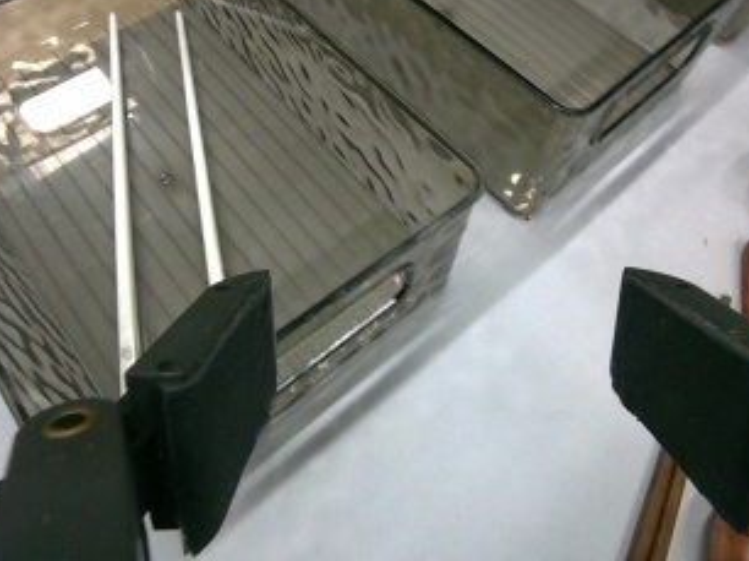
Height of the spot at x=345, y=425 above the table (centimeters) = 0.0
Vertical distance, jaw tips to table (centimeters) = 12.1
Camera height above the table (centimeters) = 22.6
